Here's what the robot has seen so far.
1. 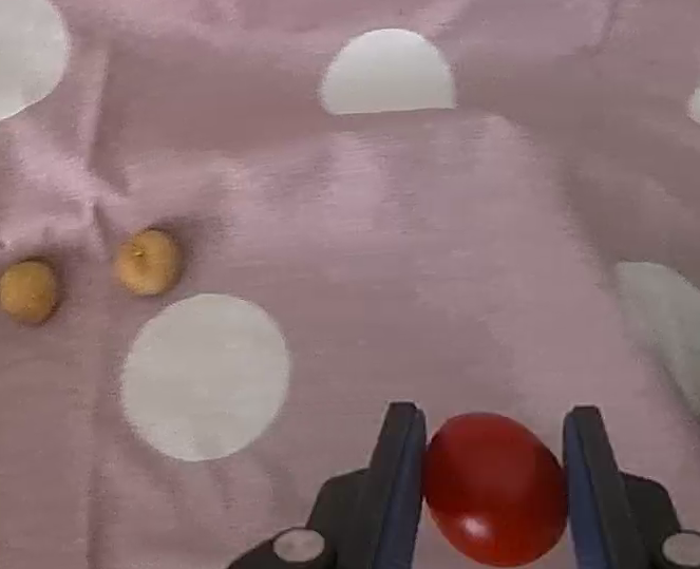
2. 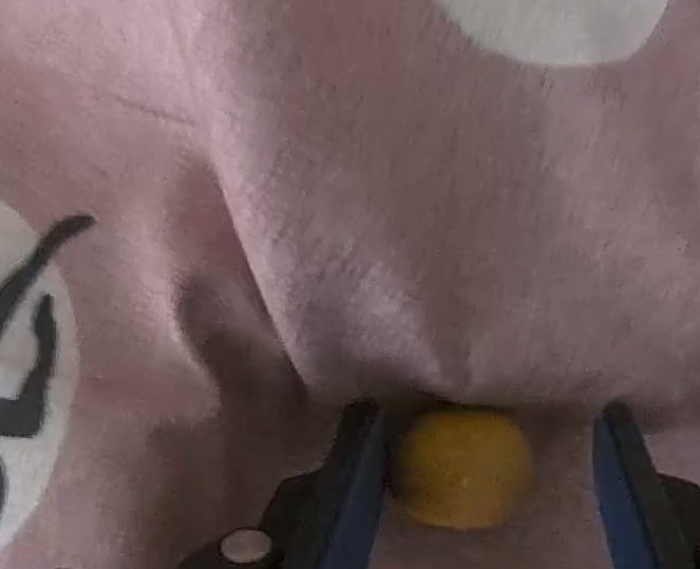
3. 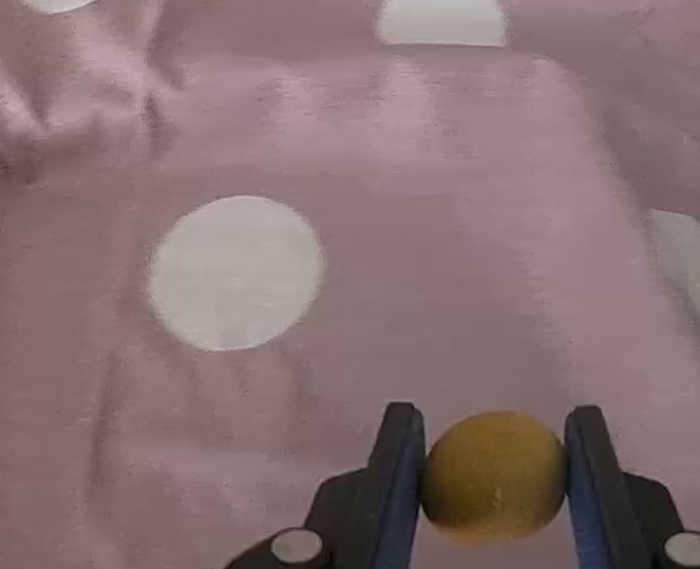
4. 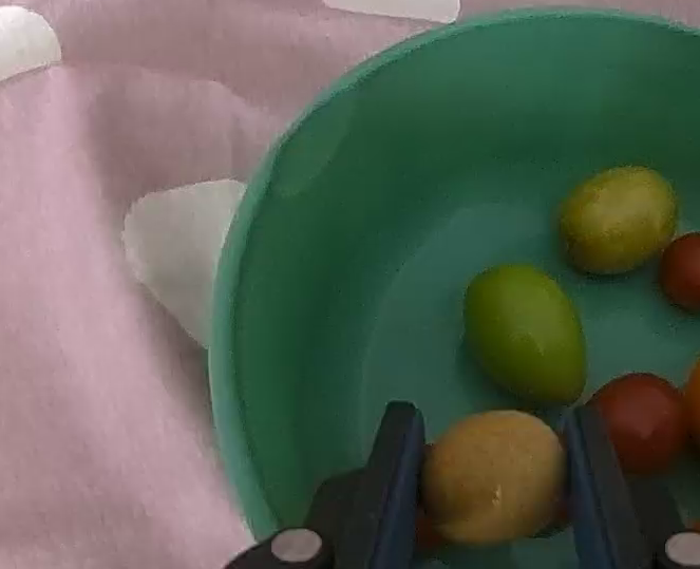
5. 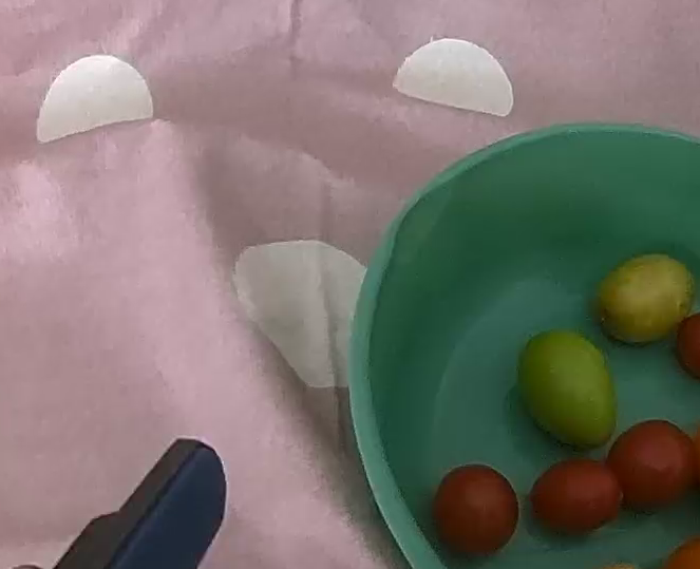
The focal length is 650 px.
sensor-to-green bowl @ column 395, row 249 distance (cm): 19
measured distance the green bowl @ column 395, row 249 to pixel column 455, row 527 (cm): 9
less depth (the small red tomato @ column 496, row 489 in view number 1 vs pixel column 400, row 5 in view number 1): small red tomato @ column 496, row 489 in view number 1
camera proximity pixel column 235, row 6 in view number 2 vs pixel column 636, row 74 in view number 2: pixel column 235, row 6 in view number 2
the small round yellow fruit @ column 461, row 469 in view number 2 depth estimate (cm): 11
